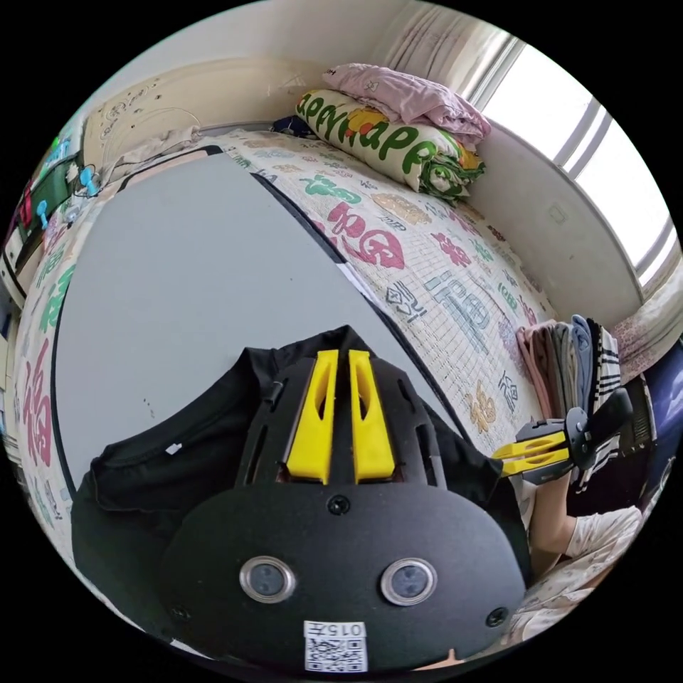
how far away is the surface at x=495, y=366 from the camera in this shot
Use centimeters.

Around 43.2 centimeters.

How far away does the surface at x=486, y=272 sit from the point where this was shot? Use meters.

Its depth is about 0.687 meters.

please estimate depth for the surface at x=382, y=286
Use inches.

Depth: 16.1 inches.

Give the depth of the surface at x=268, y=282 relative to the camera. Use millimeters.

Somewhere near 325 millimeters.

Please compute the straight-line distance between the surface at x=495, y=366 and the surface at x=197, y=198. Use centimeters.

It's about 96.0 centimeters.

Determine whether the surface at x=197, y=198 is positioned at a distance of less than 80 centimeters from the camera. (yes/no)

Yes.

